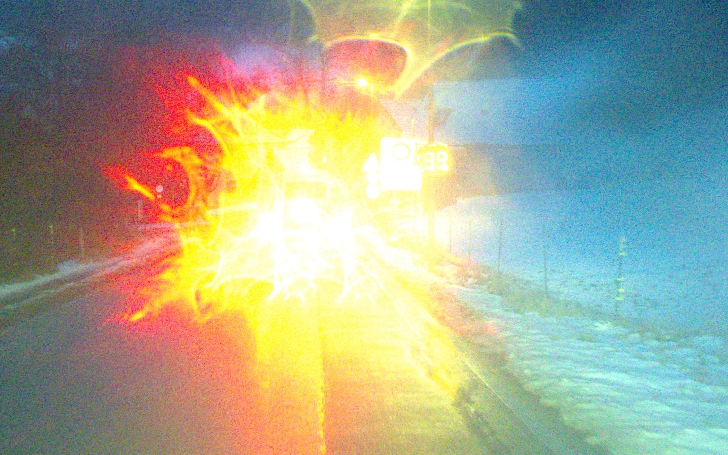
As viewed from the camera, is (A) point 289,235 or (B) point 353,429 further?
(A) point 289,235

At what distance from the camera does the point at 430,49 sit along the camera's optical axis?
50.0 meters

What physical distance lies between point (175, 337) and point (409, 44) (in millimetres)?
34051

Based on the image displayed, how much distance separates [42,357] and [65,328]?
3712 mm

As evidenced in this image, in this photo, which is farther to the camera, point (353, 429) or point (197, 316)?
point (197, 316)

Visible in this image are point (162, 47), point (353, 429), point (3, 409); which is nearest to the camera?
point (353, 429)

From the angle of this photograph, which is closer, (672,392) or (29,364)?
(672,392)

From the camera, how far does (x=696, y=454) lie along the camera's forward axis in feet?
27.8

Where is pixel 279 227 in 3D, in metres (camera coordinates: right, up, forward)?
(-1.54, 0.00, 29.64)

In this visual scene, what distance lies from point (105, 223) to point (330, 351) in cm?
3606

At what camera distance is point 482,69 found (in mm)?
49883

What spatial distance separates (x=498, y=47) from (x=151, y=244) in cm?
1635

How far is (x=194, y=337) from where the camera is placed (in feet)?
53.5

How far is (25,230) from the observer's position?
37.8 meters

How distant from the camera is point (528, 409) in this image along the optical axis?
35.7 ft

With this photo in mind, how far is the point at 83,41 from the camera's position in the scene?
71111 mm

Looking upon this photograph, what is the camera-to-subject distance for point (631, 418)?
1015 centimetres

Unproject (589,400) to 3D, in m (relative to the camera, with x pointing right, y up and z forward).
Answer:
(1.55, -1.18, 11.14)

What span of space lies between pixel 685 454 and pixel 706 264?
27116 mm

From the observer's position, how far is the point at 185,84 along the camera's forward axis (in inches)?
2770

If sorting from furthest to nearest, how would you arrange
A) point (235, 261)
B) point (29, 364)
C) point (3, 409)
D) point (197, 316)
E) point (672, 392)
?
point (235, 261) > point (197, 316) > point (29, 364) > point (672, 392) > point (3, 409)

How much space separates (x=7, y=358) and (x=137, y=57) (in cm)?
5770

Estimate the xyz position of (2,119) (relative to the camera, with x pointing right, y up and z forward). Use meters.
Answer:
(-8.25, 2.46, 36.83)
